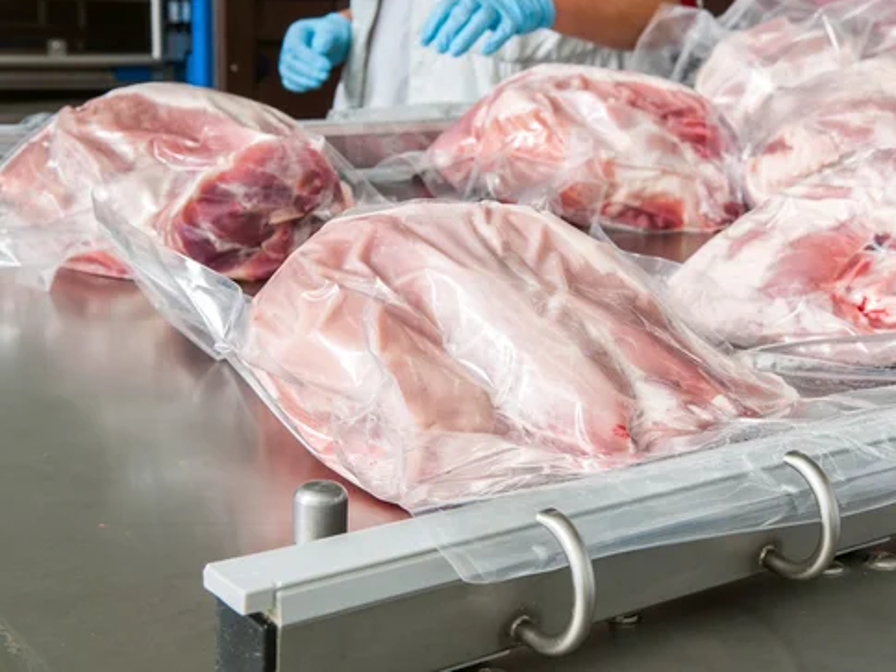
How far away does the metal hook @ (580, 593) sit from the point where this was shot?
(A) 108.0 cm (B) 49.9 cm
(A) 108.0 cm
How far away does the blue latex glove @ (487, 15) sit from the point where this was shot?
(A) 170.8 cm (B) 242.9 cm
(B) 242.9 cm
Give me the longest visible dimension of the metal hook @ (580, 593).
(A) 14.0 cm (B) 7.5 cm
(B) 7.5 cm
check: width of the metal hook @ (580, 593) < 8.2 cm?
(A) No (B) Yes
(B) Yes
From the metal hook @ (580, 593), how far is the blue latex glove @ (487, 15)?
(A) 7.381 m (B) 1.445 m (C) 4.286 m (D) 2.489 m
(B) 1.445 m
